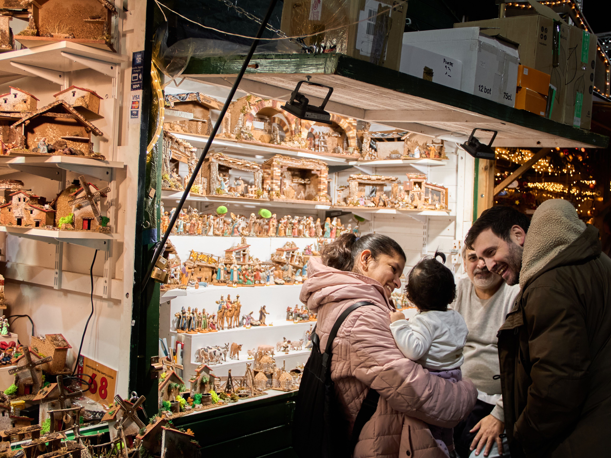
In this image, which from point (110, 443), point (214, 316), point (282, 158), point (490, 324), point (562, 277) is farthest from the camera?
point (282, 158)

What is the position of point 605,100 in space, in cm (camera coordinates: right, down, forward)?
(300, -129, 488)

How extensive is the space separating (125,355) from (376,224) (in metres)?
3.70

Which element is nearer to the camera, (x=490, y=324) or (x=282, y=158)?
(x=490, y=324)

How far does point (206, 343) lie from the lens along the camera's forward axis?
3.63 meters

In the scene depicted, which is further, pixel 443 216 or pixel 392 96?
pixel 443 216

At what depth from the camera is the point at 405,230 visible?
544 centimetres

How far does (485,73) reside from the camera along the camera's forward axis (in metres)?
2.91

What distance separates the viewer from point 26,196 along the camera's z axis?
2561 mm

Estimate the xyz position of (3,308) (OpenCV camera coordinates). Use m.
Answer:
(-1.72, 0.45, 2.89)

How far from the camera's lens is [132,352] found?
244cm

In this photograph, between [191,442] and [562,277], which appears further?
[191,442]

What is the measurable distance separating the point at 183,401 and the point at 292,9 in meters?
2.20

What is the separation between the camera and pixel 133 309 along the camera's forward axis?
96.4 inches

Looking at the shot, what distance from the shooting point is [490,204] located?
4.84 m

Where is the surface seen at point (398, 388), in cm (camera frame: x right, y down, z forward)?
(33, 57, 175)

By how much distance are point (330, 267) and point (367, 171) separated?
135 inches

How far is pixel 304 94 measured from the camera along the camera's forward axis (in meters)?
2.71

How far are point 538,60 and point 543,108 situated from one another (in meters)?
0.35

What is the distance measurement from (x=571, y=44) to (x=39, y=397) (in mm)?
4098

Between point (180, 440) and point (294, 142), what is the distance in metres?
3.17

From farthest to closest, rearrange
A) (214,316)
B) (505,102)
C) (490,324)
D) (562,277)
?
(214,316), (505,102), (490,324), (562,277)

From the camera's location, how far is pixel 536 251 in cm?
167
